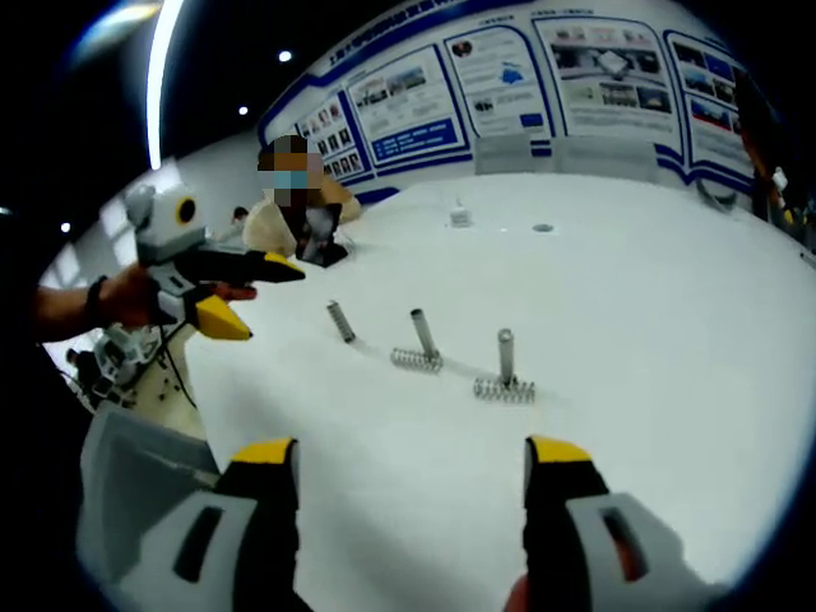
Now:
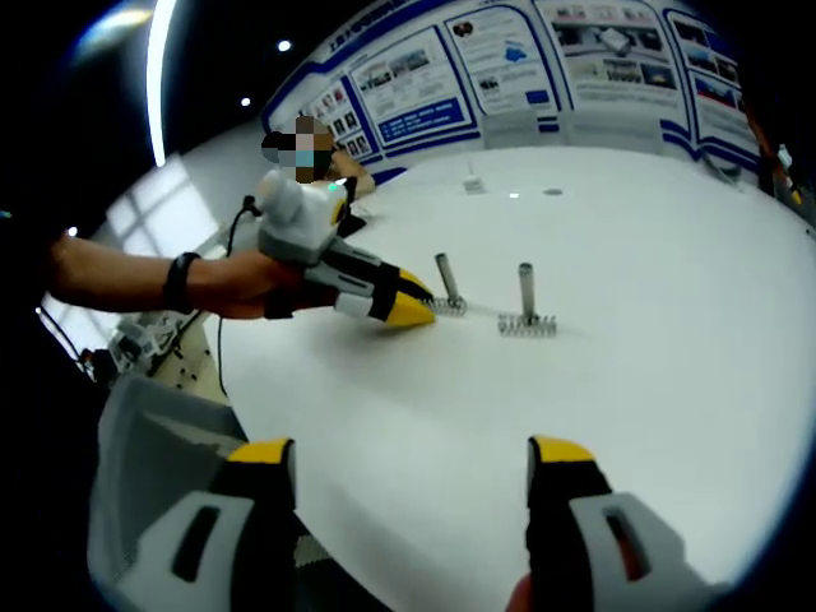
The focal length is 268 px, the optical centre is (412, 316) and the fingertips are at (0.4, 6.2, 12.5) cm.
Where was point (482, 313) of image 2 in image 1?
[458, 371]
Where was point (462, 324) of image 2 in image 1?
[436, 383]
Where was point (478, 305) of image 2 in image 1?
[454, 361]
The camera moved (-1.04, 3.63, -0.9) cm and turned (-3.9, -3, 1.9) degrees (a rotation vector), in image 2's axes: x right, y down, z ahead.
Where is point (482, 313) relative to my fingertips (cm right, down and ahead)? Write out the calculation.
Same point in image 1: (458, 371)
Lens distortion: small
Corrected for the turn = (458, 371) rotated by (3.9, 3, -1.9) degrees = (473, 351)
Disparity in y = 351 - 313 = 38 px
Pixels from centre = 351 - 316 = 35 px
Depth = (focal length × move down - pixels from centre × move ahead) / disparity = (268 × 3.63 - 35 × (-0.9)) / 38 = (972.84 - (-31.5)) / 38 = 1004.34 / 38 = 26.4 cm
Right of the camera ≈ 7.1 cm
Down from the camera ≈ -0.3 cm
Offset = (right, down, depth) - fingertips = (7.1, -0.3, 26.4) - (0.4, 6.2, 12.5) = (6.7, -6.5, 13.9) cm
Would the fingertips close on that exact spot? no
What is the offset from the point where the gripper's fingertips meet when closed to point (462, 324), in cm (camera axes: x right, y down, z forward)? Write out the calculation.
Same point in image 1: (436, 383)
Lens distortion: small
Corrected for the turn = (436, 383) rotated by (3.9, 3, -1.9) degrees = (452, 363)
Disparity in y = 363 - 324 = 39 px
Pixels from centre = 363 - 316 = 47 px
Depth = (focal length × move down - pixels from centre × move ahead) / disparity = (268 × 3.63 - 47 × (-0.9)) / 39 = (972.84 - (-42.3)) / 39 = 1015.14 / 39 = 26.0 cm
Right of the camera = (x - centre x) × depth / focal length = (462 - 412) × 26.0 / 268 = 4.9 cm
Down from the camera = (y - centre y) × depth / focal length = (324 - 316) × 26.0 / 268 = 0.8 cm
Offset = (right, down, depth) - fingertips = (4.9, 0.8, 26.0) - (0.4, 6.2, 12.5) = (4.5, -5.4, 13.5) cm
Would the fingertips close on that exact spot? no
